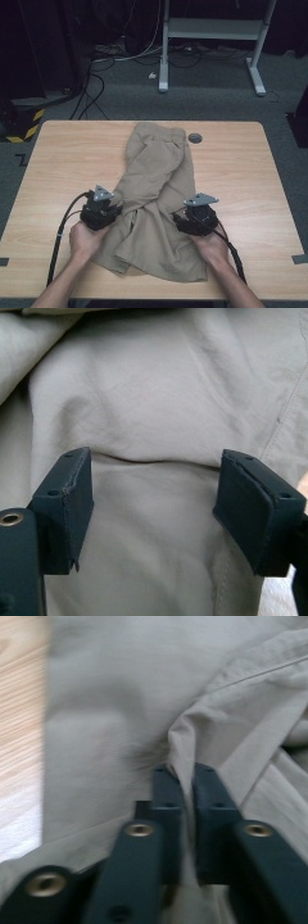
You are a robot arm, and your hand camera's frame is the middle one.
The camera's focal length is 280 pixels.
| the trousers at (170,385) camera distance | 13 cm |
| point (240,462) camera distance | 9 cm |
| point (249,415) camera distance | 12 cm |
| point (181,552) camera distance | 9 cm |
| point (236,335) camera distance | 15 cm |
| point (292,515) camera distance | 7 cm |
